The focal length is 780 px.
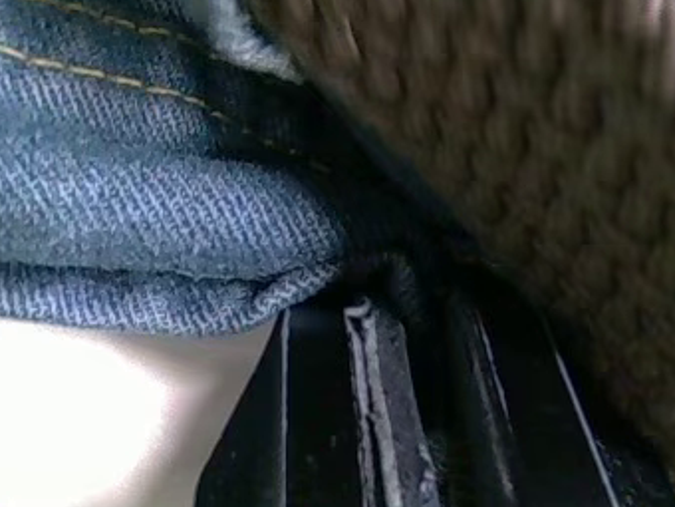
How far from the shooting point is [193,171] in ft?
0.238

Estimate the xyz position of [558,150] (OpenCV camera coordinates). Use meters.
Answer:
(0.016, -0.008, 0.056)

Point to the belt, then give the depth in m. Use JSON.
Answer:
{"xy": [554, 118], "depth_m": 0.055}

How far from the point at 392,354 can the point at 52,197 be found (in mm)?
33

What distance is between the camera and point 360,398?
66mm

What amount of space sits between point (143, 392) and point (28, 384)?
1.3 cm

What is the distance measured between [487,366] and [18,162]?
0.043m

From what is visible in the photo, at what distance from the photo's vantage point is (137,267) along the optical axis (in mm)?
74

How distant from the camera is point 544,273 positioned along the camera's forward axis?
0.066m

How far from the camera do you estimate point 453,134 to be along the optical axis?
6.0 centimetres

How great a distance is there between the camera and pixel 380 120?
0.065m

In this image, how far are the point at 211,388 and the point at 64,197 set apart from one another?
3.3 centimetres

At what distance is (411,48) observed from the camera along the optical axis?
0.057m

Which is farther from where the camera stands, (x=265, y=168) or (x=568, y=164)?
(x=265, y=168)

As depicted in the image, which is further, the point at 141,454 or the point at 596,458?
the point at 141,454

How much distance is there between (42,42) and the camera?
69 mm

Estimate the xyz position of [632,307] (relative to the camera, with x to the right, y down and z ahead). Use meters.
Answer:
(0.023, 0.004, 0.061)
